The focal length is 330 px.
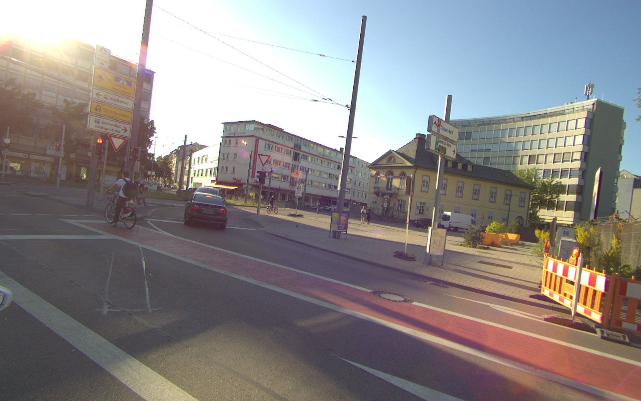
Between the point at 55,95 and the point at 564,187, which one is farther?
the point at 564,187

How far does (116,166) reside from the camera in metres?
52.3

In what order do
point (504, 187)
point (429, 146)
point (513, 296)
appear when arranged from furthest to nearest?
1. point (504, 187)
2. point (429, 146)
3. point (513, 296)

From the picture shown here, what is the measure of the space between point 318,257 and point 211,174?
7245 centimetres

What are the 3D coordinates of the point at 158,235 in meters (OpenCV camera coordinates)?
(-5.10, 0.78, 10.27)

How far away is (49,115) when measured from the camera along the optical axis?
152 ft

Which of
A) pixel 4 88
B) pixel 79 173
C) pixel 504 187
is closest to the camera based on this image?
pixel 4 88

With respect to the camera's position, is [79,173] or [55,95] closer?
[55,95]

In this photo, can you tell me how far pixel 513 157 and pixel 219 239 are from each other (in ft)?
271

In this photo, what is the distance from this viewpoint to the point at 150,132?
50.8 meters

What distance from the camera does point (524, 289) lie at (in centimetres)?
918

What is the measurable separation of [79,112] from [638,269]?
56558mm

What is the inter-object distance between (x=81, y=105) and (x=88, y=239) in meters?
47.3

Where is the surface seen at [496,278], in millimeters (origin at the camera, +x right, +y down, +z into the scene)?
(5551, 2107, 10488)

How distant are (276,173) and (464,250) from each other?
58.8 m

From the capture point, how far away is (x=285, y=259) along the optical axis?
9.29 m

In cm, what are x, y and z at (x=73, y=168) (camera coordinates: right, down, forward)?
(-3740, -594, 4962)

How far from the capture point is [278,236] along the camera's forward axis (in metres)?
14.9

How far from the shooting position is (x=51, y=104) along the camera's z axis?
4654cm

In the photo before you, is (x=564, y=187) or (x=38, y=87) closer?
(x=38, y=87)

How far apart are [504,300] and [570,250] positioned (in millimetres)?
3172

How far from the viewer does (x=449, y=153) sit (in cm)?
1118

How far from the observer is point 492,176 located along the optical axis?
58.2 metres
